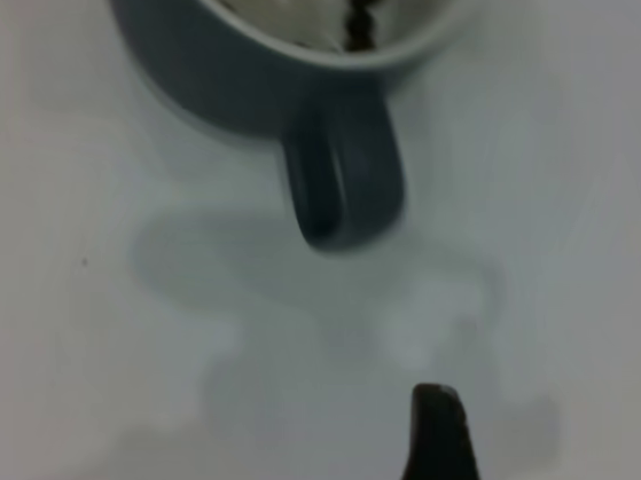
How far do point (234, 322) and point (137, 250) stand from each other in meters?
0.039

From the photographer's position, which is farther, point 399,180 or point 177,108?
point 177,108

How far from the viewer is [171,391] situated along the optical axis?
22.3cm

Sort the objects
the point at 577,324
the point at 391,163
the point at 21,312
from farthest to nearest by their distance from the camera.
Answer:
the point at 577,324 → the point at 21,312 → the point at 391,163

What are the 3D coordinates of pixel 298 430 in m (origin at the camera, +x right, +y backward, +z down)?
(-0.007, -0.234, 0.064)

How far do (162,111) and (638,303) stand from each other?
0.619 feet

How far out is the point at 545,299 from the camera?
257 mm

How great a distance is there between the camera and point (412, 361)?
0.244m

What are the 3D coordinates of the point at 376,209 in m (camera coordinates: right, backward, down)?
(0.015, -0.186, -0.008)

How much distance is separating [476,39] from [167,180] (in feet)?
0.388

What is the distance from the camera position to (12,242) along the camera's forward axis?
0.688 feet

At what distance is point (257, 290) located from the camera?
0.229 meters

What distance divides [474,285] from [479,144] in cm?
5.0

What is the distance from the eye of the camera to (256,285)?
0.752 ft

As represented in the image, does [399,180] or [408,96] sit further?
[408,96]

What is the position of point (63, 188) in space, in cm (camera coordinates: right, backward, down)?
(-7.8, -21.3, -1.6)

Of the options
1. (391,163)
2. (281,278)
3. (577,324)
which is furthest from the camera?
(577,324)

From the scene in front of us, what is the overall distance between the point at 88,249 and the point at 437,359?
123mm

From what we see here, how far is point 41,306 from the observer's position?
21.2 cm

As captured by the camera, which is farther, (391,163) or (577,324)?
(577,324)

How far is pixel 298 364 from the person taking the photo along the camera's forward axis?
0.234 metres

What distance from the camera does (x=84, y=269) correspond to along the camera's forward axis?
0.215m

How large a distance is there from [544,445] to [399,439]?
5.7cm
